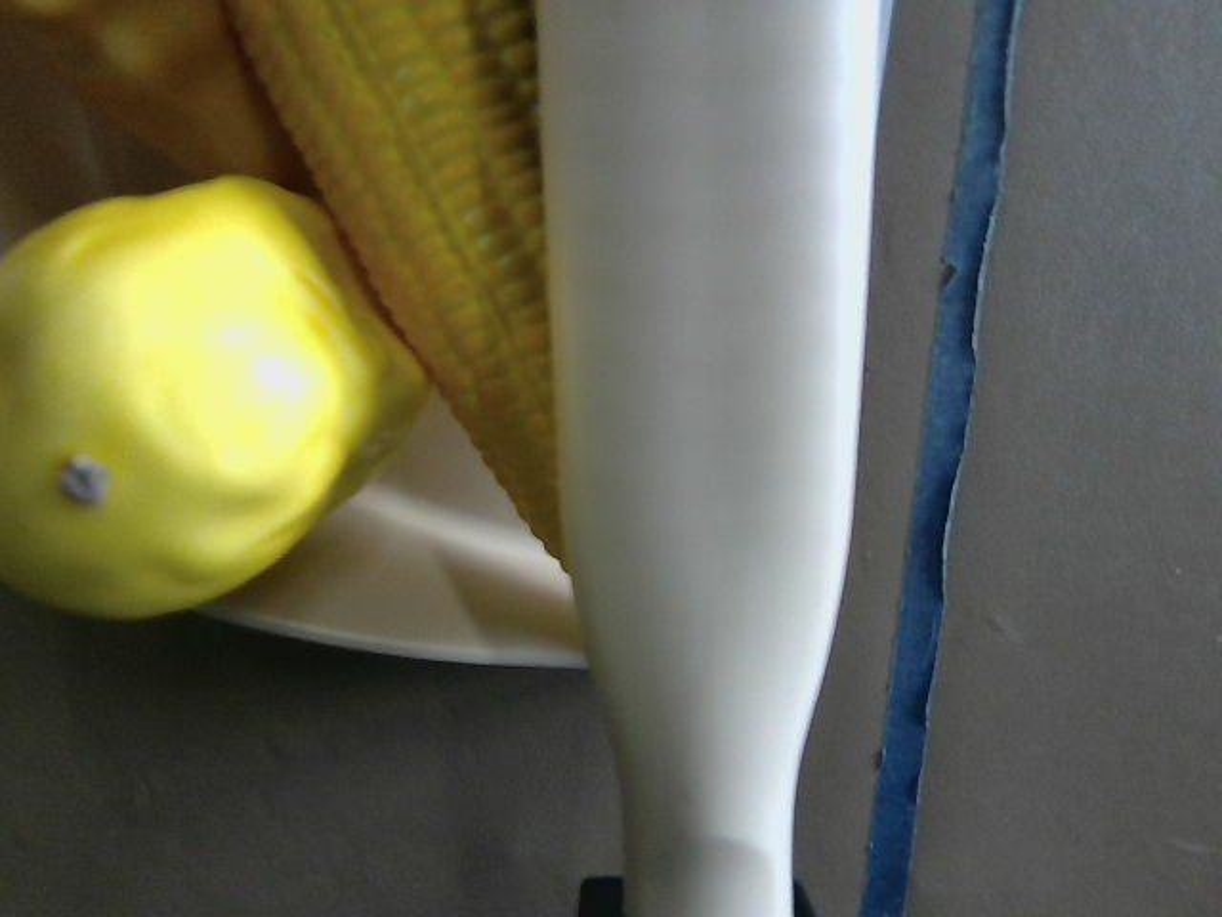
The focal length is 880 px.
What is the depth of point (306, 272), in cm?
11.7
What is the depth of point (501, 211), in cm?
10.8
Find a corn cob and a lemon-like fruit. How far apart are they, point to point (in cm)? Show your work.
Corn cob: at (405, 100), depth ~ 10.6 cm
Lemon-like fruit: at (205, 377), depth ~ 10.8 cm
Offset across the image ~ 4.1 cm
Depth offset = 10.8 - 10.6 = 0.2 cm
Straight-line distance = sqrt(offset across the image**2 + depth offset**2) = sqrt(4.1**2 + 0.2**2) = 4.1 cm
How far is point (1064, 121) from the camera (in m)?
0.179
